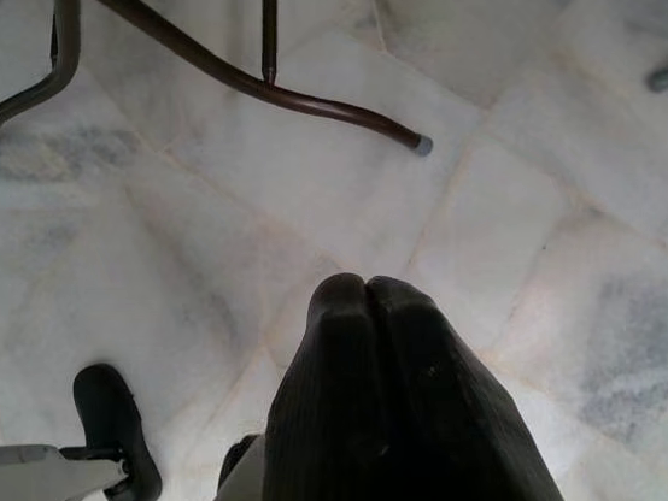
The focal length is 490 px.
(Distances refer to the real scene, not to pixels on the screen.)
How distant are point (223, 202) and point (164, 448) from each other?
0.333 meters

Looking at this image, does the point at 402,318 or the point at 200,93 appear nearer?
the point at 402,318

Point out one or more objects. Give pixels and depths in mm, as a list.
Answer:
- white marble floor (169,241): 658 mm

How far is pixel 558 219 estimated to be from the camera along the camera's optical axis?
2.156 ft

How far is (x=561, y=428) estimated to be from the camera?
61.9cm

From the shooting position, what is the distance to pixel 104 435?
576mm

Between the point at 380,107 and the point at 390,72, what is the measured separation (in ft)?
0.179

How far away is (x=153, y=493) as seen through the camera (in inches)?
23.23

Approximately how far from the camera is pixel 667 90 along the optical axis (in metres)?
0.684

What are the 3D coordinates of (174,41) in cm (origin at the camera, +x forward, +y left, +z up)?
(45.3, 15.0, 19.6)

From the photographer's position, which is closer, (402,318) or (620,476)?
(402,318)

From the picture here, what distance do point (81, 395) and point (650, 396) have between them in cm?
72.2

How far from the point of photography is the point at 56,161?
0.680 m

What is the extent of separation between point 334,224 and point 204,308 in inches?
8.18

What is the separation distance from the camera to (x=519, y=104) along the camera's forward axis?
68.4 centimetres

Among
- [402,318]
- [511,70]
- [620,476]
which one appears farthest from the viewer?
[511,70]

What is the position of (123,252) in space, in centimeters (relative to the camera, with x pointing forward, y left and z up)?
(65.6, 28.9, -0.3)

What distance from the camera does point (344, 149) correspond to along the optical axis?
2.215ft
